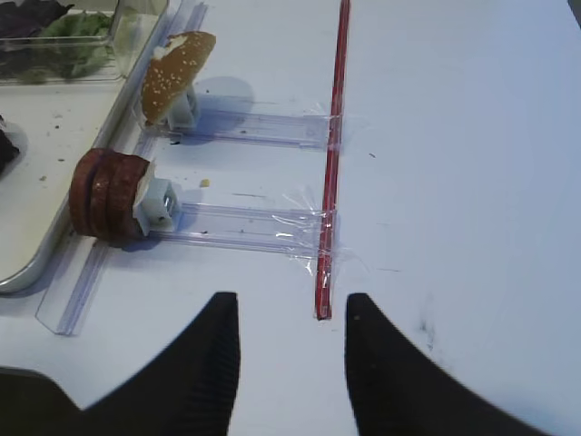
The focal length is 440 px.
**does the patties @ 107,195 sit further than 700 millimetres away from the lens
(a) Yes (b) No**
(b) No

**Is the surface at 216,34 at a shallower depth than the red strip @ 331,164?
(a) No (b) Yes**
(a) No

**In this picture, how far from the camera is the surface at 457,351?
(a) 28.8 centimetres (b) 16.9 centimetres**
(a) 28.8 centimetres

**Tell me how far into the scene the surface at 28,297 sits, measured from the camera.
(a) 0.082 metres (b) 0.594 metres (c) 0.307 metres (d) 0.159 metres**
(c) 0.307 metres

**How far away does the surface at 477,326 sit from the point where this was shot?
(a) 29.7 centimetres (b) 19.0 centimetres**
(a) 29.7 centimetres

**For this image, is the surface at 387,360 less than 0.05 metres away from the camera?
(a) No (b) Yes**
(a) No

